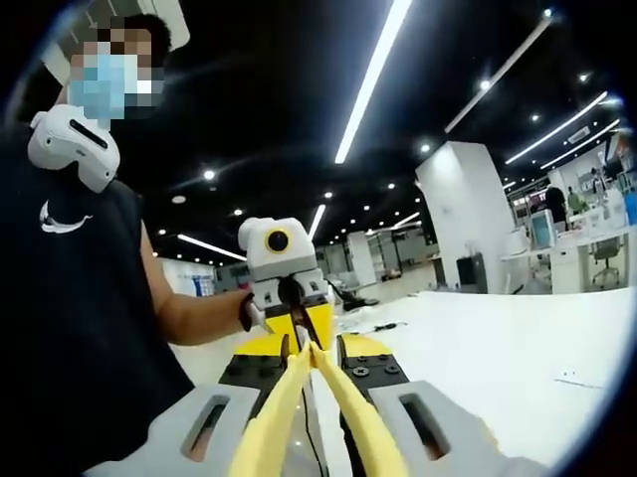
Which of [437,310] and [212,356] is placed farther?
[212,356]

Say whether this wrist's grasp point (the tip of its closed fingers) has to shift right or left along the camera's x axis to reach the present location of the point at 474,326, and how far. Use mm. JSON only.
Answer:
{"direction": "right", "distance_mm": 744}

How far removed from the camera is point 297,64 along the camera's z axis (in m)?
1.399

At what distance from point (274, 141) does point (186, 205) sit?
7.104 ft

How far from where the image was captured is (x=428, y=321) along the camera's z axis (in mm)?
1031

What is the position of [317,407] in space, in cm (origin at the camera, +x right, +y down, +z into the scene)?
(0.9, 53.0, 52.2)

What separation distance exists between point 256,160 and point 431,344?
9.607 feet

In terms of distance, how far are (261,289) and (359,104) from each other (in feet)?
6.644

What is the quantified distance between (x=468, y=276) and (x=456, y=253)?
55.1cm

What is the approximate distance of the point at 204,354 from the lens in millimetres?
3337

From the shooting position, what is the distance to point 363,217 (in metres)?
5.039

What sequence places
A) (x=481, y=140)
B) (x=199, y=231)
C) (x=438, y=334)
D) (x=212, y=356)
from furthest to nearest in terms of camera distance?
1. (x=199, y=231)
2. (x=212, y=356)
3. (x=481, y=140)
4. (x=438, y=334)

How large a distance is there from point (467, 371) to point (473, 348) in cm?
16.1

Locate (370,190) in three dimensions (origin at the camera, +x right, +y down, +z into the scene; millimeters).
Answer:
(1176, -1094, 4184)

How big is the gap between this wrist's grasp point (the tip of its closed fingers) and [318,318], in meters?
0.055

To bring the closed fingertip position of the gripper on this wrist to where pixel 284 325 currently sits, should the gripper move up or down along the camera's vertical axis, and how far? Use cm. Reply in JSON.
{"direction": "down", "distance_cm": 2.0}

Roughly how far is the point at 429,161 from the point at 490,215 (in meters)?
1.338

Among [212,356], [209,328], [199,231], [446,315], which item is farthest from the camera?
[199,231]

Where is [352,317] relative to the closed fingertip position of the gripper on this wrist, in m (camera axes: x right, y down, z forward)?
(0.289, 0.527, 1.422)

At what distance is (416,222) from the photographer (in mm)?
5036

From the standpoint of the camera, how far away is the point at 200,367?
2.714 meters

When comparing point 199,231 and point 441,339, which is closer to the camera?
point 441,339

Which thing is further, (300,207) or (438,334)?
(300,207)

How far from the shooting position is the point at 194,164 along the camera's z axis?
249.6 cm

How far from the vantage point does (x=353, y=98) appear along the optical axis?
1634 mm

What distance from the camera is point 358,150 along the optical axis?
9.507 ft

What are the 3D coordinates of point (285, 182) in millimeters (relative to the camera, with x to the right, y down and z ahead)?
(-495, -1032, 3468)
